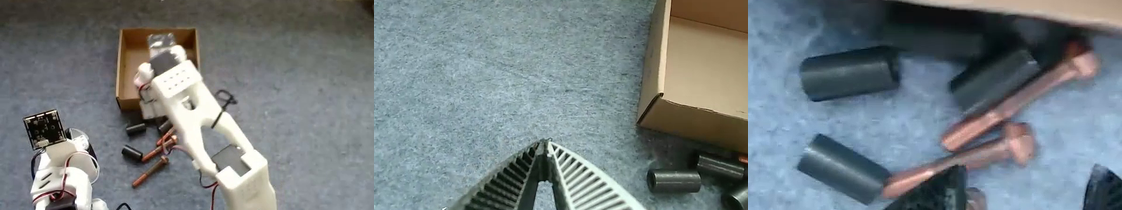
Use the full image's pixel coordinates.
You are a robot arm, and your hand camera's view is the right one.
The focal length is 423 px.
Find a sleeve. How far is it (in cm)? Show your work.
Pixel: (843, 170)
Edge pixels: (805, 150), (882, 189)
Size in pixels = sqrt((882 - 805)^2 + (189 - 150)^2) = 86 px
Actual size: about 3.5 cm
Depth = focal length * actual size / size in pixels = 423 * 3.5 / 86 = 17.2 cm
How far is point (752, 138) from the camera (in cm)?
18.6
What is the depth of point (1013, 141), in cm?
17.0
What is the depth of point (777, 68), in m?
0.173
